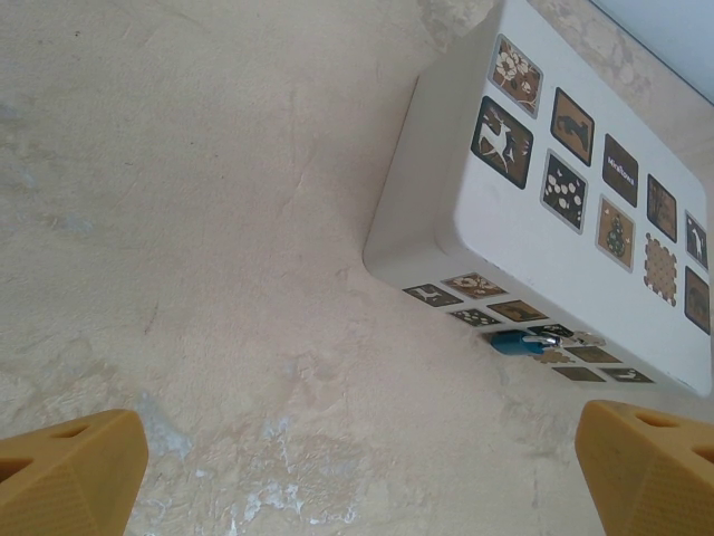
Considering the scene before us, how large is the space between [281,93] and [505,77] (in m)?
0.129

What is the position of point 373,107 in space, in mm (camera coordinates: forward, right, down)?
(298, 14, -108)

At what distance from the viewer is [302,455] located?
0.735ft

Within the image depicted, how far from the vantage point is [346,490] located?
0.762ft

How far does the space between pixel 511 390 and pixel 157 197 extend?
10.33 inches

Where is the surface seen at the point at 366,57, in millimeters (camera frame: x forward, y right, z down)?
(304, 10, -146)

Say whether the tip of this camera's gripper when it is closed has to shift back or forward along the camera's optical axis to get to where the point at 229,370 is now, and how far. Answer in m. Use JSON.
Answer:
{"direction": "forward", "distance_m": 0.120}

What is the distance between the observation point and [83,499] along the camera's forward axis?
75 millimetres

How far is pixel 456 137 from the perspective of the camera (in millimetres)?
225

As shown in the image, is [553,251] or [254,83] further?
[254,83]

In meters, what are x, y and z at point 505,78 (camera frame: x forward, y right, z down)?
(0.237, 0.084, -0.102)

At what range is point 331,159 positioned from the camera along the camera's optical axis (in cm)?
27.2

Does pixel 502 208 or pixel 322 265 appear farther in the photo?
pixel 322 265

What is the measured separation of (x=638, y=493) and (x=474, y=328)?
0.229 meters

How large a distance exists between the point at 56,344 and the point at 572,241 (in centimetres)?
25.7

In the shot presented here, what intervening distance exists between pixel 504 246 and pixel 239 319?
0.450 feet

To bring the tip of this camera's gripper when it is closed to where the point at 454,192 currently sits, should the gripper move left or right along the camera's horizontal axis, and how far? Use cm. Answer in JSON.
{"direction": "right", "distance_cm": 4.7}

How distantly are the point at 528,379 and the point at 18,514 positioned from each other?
1.049 feet

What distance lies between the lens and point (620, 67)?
51.6 cm

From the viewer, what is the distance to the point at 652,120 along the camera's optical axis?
53.1 cm

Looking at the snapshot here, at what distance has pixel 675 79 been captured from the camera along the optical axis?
1.959 feet

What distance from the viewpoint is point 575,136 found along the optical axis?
10.31 inches

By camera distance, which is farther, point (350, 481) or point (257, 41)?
point (257, 41)

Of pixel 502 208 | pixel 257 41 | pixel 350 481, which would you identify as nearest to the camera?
pixel 502 208

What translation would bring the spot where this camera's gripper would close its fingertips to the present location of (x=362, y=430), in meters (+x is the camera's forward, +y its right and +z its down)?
(0.151, 0.005, 0.059)

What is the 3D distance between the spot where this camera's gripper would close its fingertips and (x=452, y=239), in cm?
12.5

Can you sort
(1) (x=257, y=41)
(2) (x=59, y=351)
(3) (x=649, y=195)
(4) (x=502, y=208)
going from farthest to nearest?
1. (3) (x=649, y=195)
2. (1) (x=257, y=41)
3. (4) (x=502, y=208)
4. (2) (x=59, y=351)
